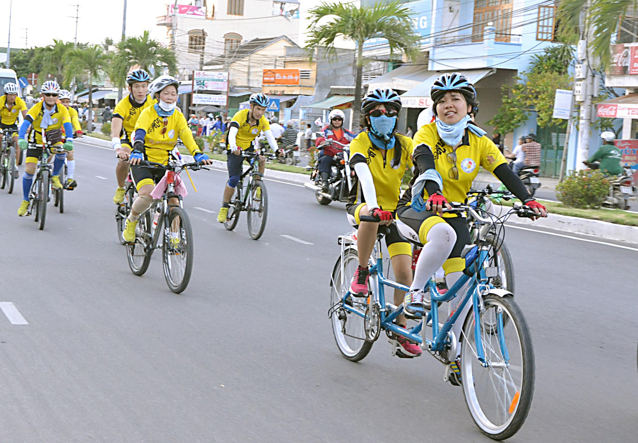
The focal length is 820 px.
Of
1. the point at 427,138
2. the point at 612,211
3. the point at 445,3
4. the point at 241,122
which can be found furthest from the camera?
the point at 445,3

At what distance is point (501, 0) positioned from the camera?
34.2 m

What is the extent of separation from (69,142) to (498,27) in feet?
85.1

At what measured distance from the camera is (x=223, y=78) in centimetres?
4556

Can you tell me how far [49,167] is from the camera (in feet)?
37.0

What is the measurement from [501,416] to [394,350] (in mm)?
1052

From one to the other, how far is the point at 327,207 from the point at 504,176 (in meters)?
11.5

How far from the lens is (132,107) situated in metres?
10.3

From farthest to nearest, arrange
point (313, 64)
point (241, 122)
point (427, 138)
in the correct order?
1. point (313, 64)
2. point (241, 122)
3. point (427, 138)

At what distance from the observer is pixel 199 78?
4516 cm

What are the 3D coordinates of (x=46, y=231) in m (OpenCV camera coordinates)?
(-3.62, 0.14, 10.91)

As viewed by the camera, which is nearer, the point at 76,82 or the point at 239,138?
the point at 239,138

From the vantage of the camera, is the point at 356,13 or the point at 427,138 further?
the point at 356,13

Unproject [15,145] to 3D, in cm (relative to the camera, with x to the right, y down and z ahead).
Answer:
(-672, -167, 1820)

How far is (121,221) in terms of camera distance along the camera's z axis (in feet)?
32.3

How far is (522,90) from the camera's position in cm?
3053

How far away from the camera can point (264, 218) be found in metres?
11.0

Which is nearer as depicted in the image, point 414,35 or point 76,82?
point 414,35

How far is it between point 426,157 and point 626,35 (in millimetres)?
25838

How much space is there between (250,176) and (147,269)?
3.21m

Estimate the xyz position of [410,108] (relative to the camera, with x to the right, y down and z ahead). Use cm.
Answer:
(409, -509, 3691)

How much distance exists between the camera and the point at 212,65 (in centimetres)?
6775

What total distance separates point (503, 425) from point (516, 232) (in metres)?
9.81
